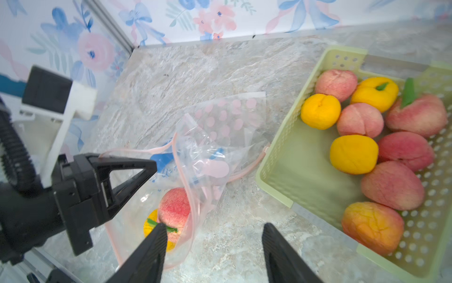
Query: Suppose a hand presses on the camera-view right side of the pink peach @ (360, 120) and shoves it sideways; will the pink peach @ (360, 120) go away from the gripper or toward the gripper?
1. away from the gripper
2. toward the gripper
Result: 2
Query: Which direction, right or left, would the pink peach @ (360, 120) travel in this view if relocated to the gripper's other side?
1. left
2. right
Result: 1
